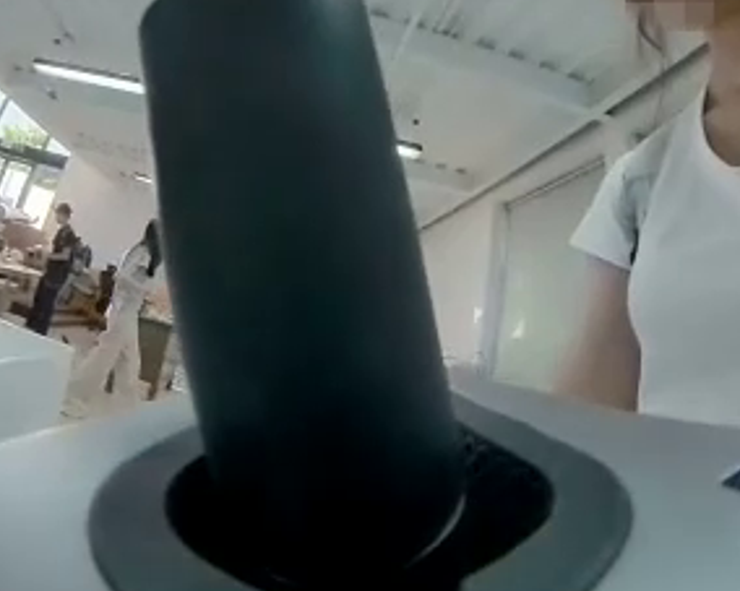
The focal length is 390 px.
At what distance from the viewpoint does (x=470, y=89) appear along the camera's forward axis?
2591 millimetres

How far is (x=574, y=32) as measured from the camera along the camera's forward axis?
1.834 metres

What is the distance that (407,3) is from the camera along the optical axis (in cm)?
183.5

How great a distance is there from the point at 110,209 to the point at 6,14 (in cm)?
286.2

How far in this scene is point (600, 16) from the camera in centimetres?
166.3

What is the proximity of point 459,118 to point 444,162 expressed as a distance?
927mm

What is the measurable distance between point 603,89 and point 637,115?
0.295 meters

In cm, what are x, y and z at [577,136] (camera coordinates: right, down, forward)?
(169.5, -118.9, 280.2)

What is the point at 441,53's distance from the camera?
207.1cm

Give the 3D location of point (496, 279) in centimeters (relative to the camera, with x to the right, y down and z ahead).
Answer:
(127.2, -12.6, 396.8)

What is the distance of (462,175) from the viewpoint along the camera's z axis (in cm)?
414.1

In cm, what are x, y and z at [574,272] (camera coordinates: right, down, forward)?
(164.1, -12.7, 304.6)

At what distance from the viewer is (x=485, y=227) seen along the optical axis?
13.320 feet

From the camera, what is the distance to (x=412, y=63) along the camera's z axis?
7.788 ft

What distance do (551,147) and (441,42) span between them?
4.952ft

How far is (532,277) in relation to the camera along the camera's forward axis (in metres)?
3.551

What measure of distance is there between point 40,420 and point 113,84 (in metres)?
2.581
